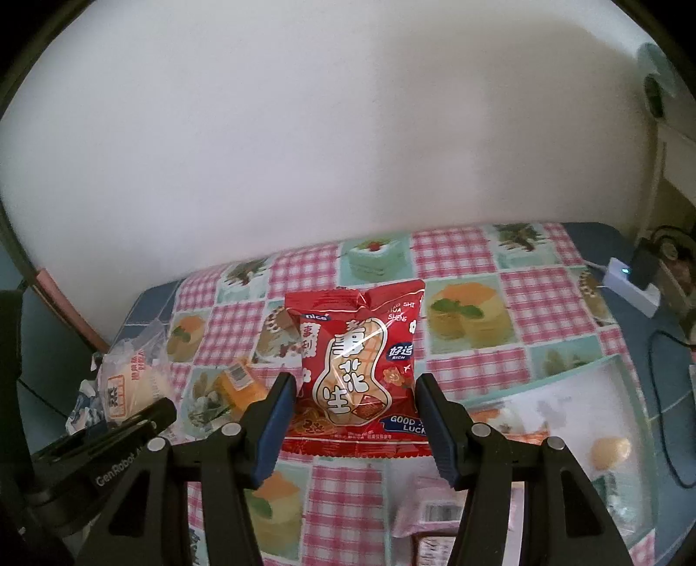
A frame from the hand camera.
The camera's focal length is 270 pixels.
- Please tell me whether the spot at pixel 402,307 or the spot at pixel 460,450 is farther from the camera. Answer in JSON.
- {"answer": "spot at pixel 402,307"}
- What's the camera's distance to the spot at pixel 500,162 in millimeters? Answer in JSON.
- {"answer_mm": 335}
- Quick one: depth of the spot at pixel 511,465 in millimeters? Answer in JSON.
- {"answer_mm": 54}
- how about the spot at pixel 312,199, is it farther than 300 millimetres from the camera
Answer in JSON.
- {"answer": true}
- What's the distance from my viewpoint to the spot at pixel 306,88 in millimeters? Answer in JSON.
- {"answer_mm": 289}
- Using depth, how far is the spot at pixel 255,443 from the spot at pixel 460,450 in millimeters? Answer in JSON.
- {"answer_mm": 60}
